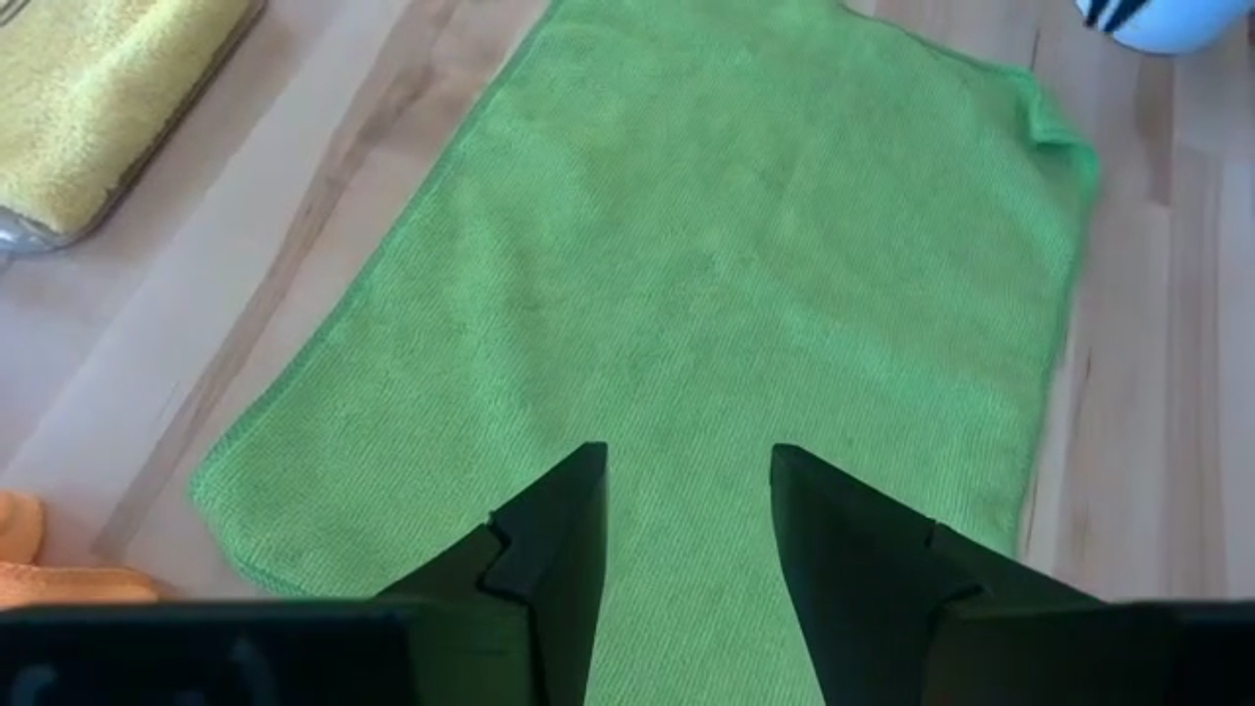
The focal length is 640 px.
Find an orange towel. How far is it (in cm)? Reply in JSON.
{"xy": [32, 585], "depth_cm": 19.8}
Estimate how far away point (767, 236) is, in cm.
29.9
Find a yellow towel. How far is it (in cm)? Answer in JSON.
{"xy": [106, 59], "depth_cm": 27.2}
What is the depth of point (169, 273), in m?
0.27
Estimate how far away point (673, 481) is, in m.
0.26
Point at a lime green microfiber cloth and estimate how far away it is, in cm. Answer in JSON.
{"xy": [730, 252], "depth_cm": 29.4}
